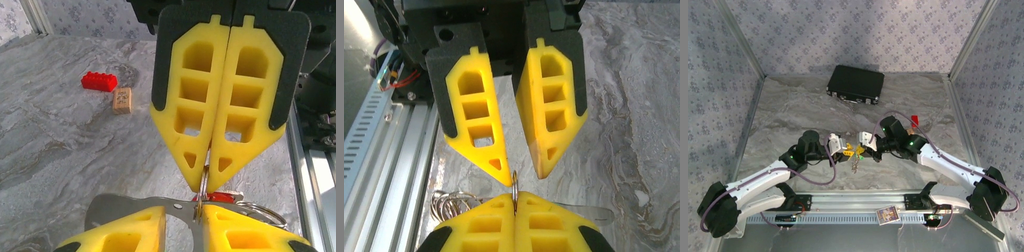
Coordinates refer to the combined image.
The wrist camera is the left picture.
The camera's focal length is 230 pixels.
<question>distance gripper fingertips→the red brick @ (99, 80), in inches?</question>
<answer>16.5</answer>
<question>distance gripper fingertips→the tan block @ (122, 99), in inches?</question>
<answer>14.0</answer>
